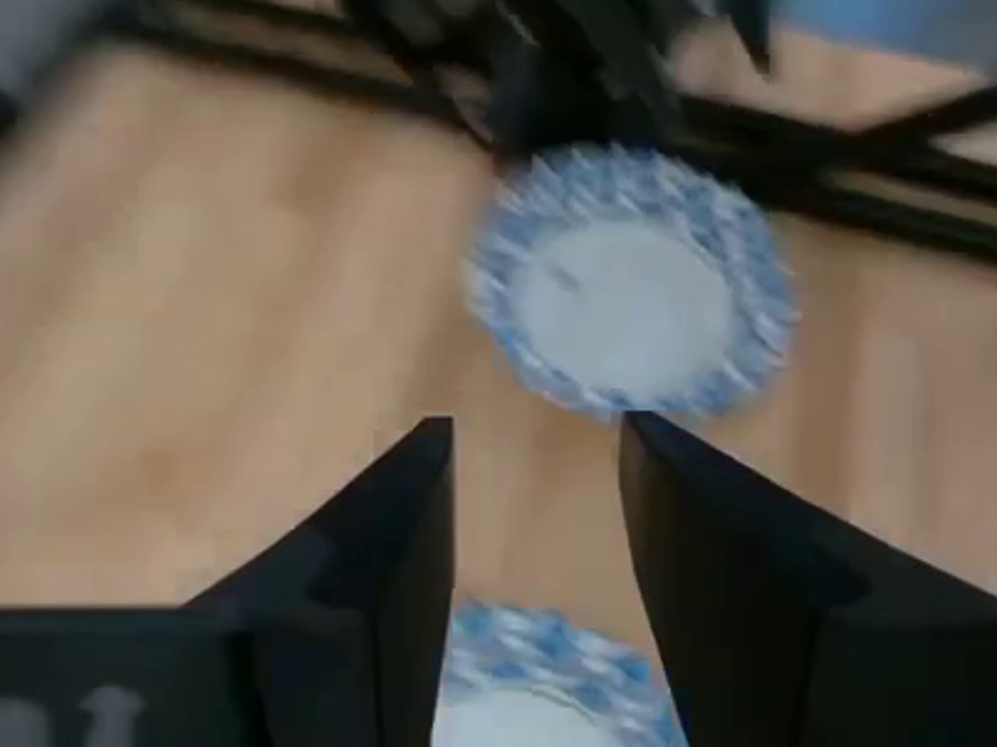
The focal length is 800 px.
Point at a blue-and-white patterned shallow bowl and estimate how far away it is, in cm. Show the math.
Pixel: (632, 285)
Edges: (468, 280), (790, 280)
Apparent size = 790 - 468 = 322 px
Actual size ≈ 18.6 cm
Depth = focal length * actual size / apparent size = 800 * 18.6 / 322 = 46.2 cm
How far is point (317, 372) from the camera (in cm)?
47.6
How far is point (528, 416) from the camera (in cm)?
46.2
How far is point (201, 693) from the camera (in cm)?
3.5
